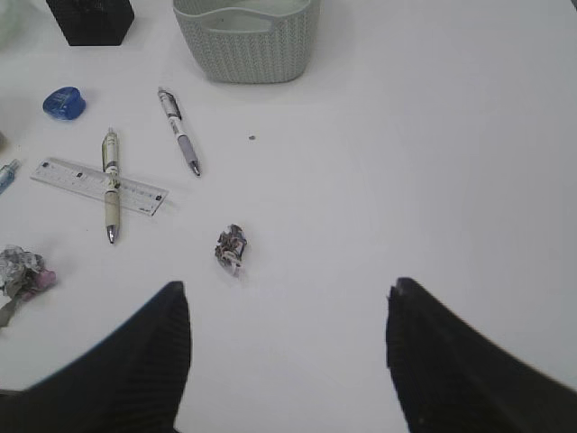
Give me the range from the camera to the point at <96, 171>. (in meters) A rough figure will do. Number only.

0.44

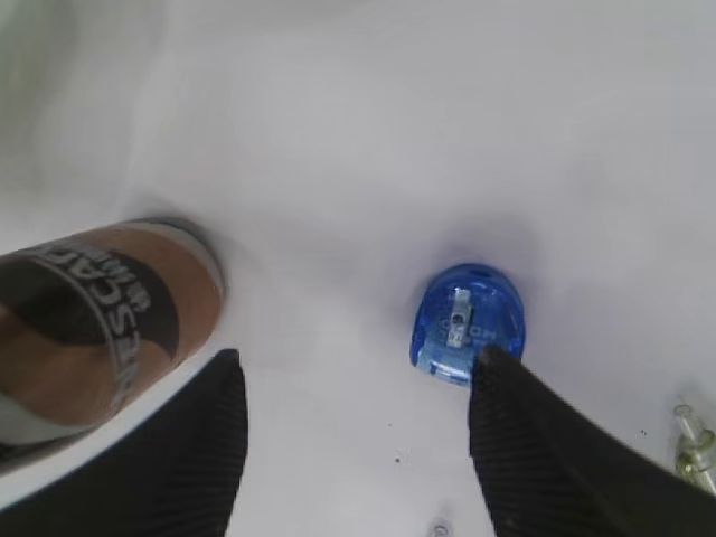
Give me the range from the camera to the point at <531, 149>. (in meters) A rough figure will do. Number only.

0.18

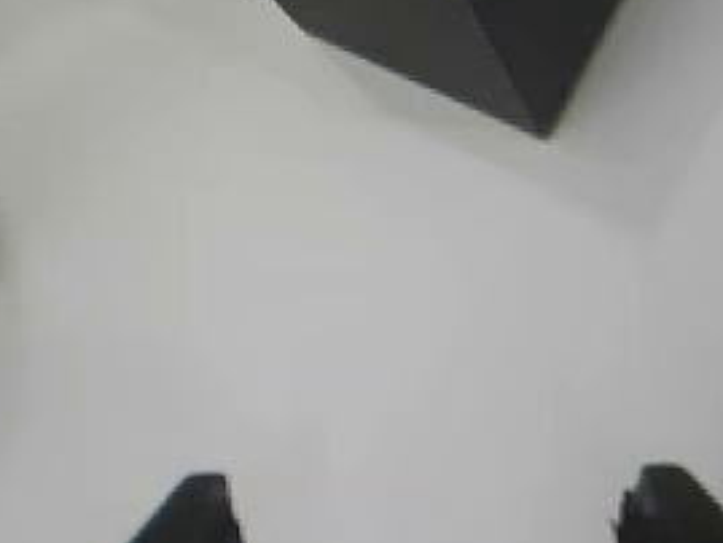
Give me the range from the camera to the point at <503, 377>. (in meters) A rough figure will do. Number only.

0.30

